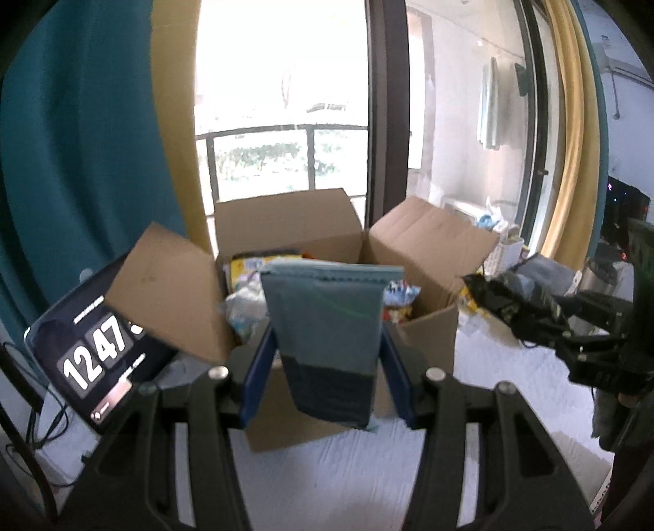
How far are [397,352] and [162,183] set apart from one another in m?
0.341

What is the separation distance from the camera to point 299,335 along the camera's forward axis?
4.09 inches

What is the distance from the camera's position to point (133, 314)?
0.501 ft

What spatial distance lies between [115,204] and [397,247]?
1.406 ft

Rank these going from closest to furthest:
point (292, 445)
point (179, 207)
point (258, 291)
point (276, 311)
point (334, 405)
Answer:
1. point (276, 311)
2. point (334, 405)
3. point (292, 445)
4. point (258, 291)
5. point (179, 207)

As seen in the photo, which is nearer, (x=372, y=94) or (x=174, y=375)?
(x=174, y=375)

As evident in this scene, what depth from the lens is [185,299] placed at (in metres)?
0.226

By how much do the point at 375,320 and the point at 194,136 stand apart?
1.131 feet

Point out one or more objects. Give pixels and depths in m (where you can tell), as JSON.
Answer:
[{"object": "open box", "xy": [425, 335], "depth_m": 0.247}, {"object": "blue pouch", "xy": [331, 335], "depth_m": 0.098}, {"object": "tablet", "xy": [94, 360]}]

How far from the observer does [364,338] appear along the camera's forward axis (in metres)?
0.094

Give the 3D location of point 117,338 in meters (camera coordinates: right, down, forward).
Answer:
(-0.291, 0.104, 0.251)

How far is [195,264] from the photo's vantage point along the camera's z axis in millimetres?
300

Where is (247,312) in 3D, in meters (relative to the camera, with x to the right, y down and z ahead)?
(-0.082, 0.052, 0.255)

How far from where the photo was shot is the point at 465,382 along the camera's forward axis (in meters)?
0.298

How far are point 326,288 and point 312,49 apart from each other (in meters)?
0.612

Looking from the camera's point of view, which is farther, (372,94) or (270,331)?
(372,94)

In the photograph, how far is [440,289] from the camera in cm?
29.9

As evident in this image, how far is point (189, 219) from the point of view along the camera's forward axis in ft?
1.138
